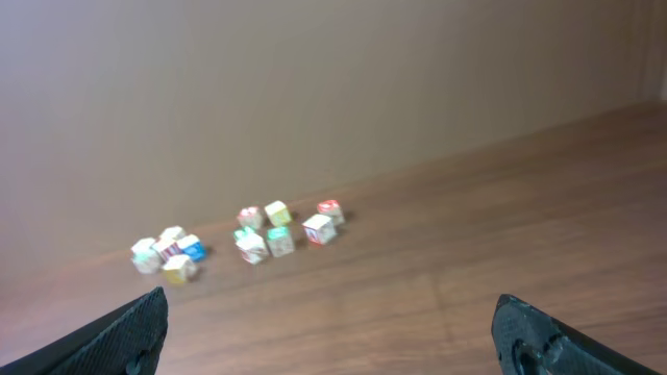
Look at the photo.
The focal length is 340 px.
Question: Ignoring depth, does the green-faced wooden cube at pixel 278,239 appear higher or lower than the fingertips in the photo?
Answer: higher

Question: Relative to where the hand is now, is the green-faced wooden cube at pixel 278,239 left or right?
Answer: left

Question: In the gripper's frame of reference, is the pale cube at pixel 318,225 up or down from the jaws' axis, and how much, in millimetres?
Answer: down by 175 millimetres

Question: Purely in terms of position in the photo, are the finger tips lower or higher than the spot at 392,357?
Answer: higher

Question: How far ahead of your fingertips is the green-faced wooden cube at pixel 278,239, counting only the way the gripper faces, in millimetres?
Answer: 331 millimetres

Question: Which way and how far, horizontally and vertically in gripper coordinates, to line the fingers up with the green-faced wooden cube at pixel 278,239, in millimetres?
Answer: left by 75 millimetres, down by 195 millimetres

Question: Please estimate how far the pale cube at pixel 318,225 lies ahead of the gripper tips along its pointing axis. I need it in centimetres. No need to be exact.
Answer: 34 centimetres

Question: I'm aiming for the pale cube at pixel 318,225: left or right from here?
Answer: left

